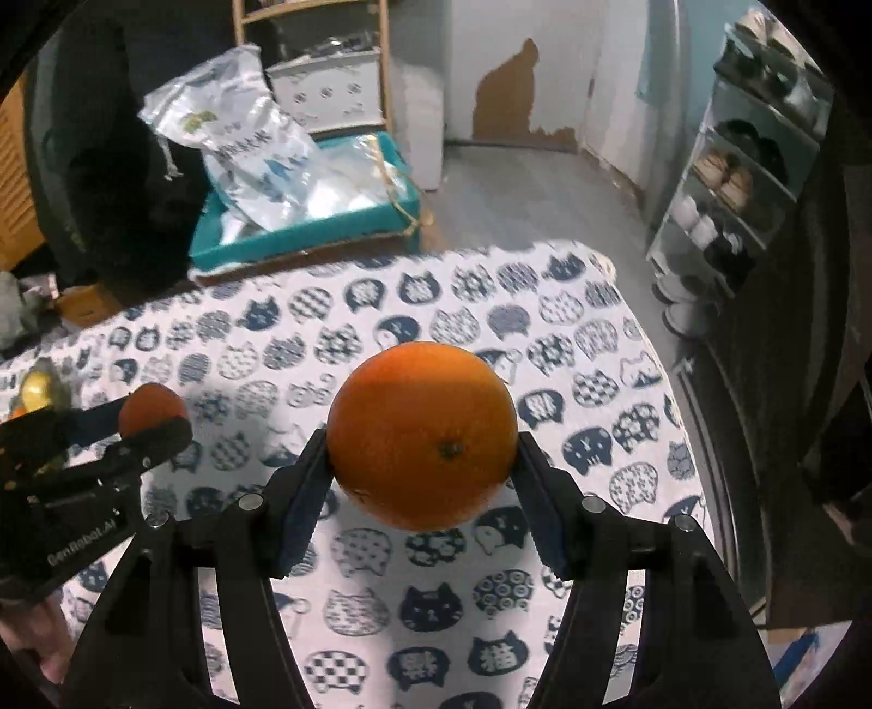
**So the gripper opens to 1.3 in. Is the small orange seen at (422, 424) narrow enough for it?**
nope

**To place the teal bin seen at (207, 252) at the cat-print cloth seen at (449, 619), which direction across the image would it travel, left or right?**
right

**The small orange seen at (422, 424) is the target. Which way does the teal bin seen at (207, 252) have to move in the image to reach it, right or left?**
right

